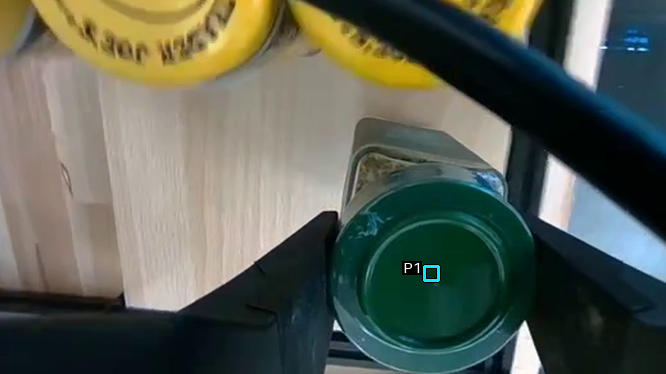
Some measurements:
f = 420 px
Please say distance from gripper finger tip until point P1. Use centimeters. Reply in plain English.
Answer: Looks like 2.3 centimeters.
